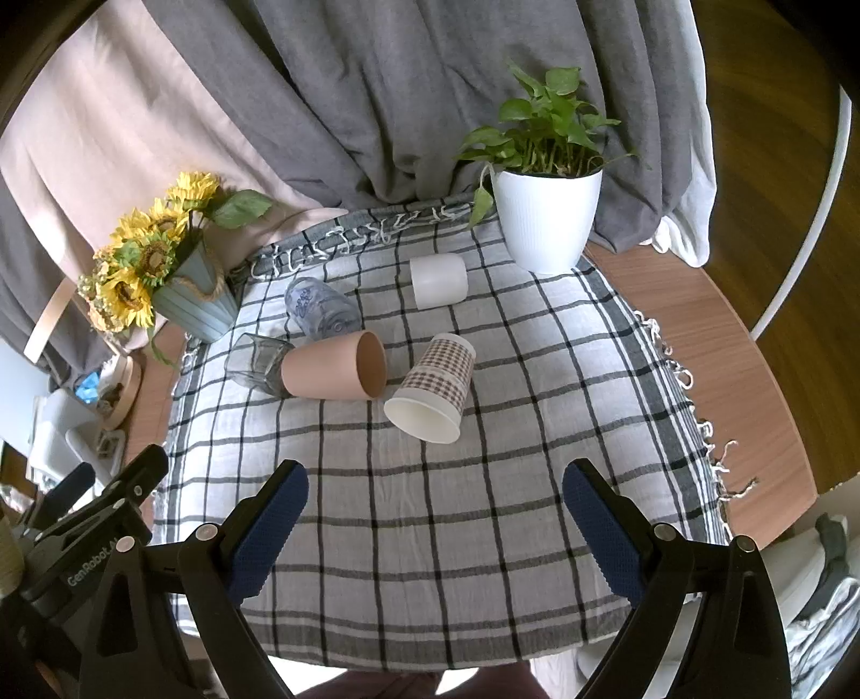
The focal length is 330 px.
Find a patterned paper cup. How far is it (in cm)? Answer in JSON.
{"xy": [428, 401], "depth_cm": 27.5}
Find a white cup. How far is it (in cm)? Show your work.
Position in the image: (440, 282)
Opposite edges: (412, 284), (466, 275)
Apparent span = √((466 − 412)² + (284 − 275)²) = 55 px
True span ≈ 6.6 cm
Distance = focal length × true span / apparent span = 330 × 6.6 / 55 = 39.6 cm
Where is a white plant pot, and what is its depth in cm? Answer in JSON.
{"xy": [544, 214], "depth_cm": 33.2}
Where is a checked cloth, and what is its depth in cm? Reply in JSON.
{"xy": [422, 556], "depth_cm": 26.5}
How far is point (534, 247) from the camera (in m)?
0.387
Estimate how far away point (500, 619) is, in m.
0.221
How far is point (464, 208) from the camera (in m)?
0.511
